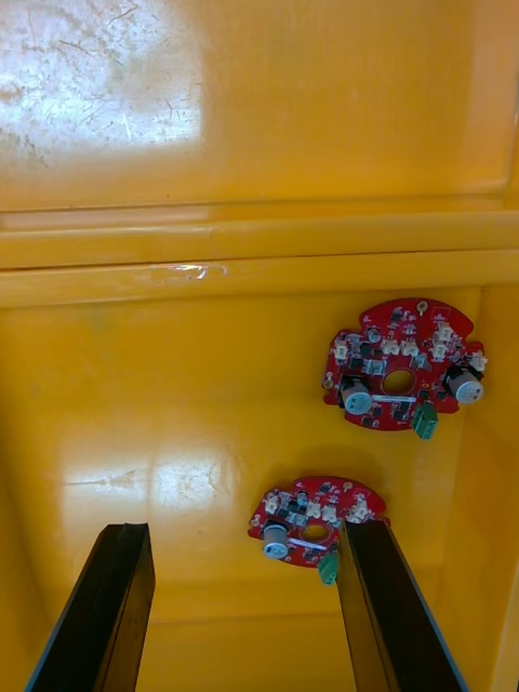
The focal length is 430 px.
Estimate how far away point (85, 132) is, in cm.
21.3
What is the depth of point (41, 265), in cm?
17.2
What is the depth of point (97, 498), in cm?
28.6
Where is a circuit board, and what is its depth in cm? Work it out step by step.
Location: (431, 347)
Edge pixels: (325, 396), (466, 337)
Size in the image = sqrt((466 - 325)^2 + (396 - 337)^2) = 153 px
True size: about 8.7 cm
Depth = focal length * true size / size in the image = 430 * 8.7 / 153 = 24.5 cm
